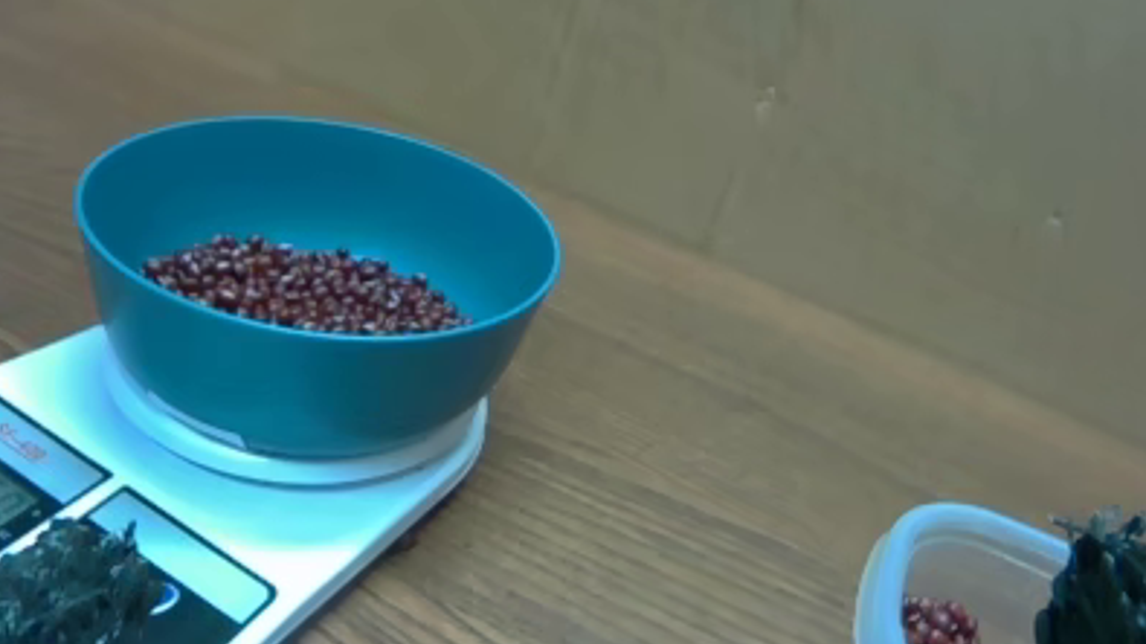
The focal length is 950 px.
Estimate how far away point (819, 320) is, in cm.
62.1
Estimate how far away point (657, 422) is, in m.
0.463
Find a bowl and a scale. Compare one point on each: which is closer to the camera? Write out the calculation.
Bowl: pixel (306, 181), depth ≈ 41.0 cm
Scale: pixel (42, 442), depth ≈ 31.4 cm
Depths: 31.4 < 41.0
Answer: scale
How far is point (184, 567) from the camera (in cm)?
28.6
